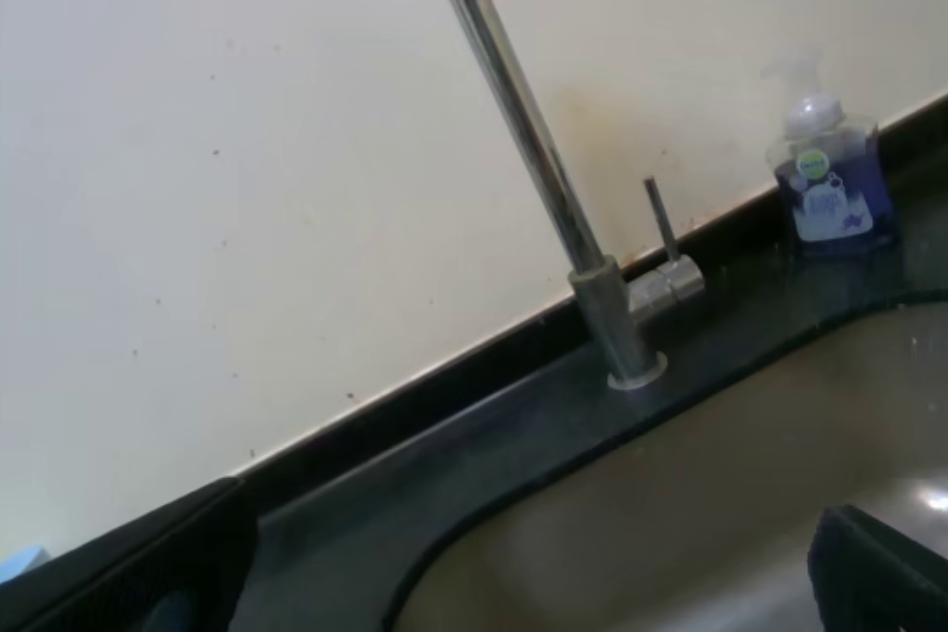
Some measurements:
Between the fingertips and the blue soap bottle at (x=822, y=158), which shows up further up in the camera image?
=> The blue soap bottle at (x=822, y=158).
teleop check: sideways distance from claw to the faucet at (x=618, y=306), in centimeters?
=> 3.2 centimeters right.
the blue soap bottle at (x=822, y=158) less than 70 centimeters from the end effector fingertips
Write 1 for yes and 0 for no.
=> 1
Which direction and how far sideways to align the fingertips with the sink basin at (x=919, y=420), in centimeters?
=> 18.9 centimeters right.
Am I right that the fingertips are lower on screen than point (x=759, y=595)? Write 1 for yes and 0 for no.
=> 0.
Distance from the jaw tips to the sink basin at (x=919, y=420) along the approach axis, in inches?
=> ~6.4 inches.
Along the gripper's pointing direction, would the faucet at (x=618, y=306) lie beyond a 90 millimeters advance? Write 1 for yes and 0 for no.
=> 1
